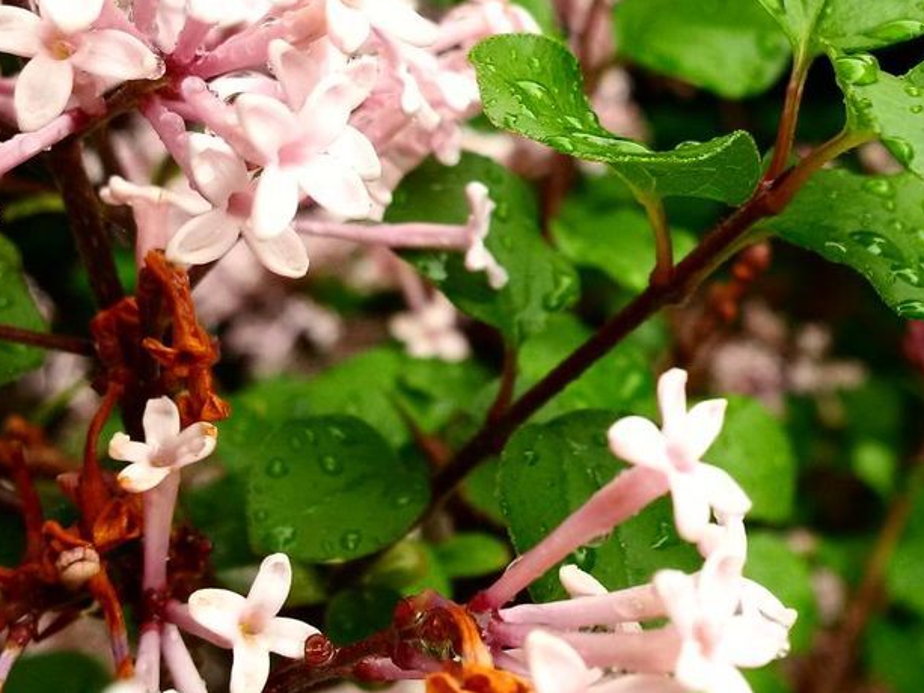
In this image, which is closer: the blurred leaf located at (505, 243) or the four-petaled flower located at (58, 58)?
=> the four-petaled flower
how far is the blurred leaf located at (505, 243) from the four-petaled flower located at (58, 58) in real life
=> 5.7 centimeters
